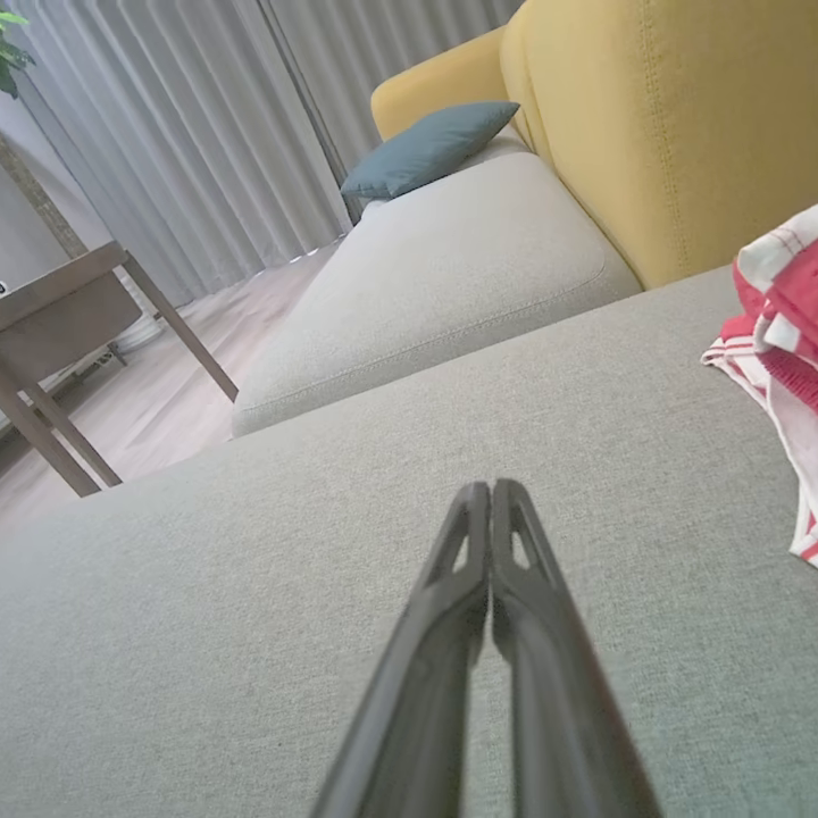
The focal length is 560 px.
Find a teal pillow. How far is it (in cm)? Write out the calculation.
Pixel: (451, 134)
Edge pixels: (358, 196), (504, 101)
Apparent span = sqrt((504 - 358)^2 + (196 - 101)^2) = 174 px
Actual span ≈ 52.4 cm
Depth = focal length * actual span / apparent span = 560 * 52.4 / 174 = 168.6 cm
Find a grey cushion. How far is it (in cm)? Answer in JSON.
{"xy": [123, 677], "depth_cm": 29.8}
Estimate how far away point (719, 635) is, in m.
0.200
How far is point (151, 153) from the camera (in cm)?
340.8
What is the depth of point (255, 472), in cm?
43.8
